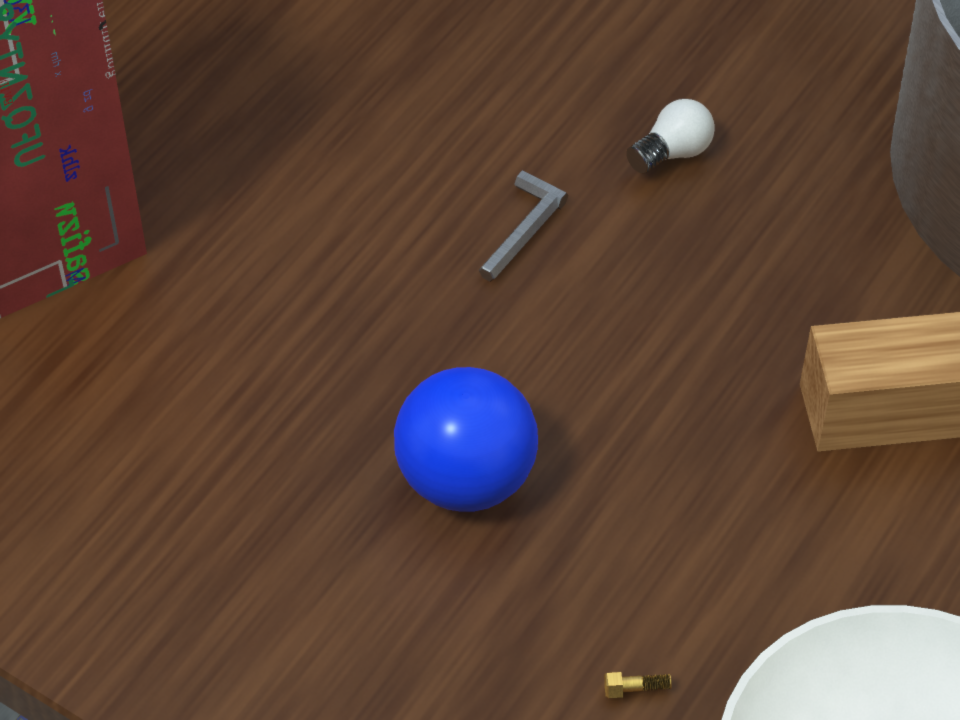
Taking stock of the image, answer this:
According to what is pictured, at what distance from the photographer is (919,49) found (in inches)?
36.75

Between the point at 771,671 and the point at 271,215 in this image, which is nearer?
the point at 771,671

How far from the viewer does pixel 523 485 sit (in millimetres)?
899

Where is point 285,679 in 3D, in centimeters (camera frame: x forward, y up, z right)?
(84.4, -12.1, -7.4)

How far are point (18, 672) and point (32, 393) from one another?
0.435 ft

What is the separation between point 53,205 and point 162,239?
0.232ft

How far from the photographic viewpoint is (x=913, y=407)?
0.892 metres

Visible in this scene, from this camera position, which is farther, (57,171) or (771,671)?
(57,171)

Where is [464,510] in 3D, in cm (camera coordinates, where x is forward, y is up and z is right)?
(87.2, -5.9, -0.6)

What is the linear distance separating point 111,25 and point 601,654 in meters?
0.407

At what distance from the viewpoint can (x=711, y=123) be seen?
99.5 centimetres

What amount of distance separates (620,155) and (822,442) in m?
0.181

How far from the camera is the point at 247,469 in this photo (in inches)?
35.55

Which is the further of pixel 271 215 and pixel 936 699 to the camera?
pixel 271 215

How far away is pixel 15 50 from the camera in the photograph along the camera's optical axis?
0.847 meters

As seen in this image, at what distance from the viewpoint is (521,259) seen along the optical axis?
97.2 centimetres

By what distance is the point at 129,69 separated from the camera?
1.042 m
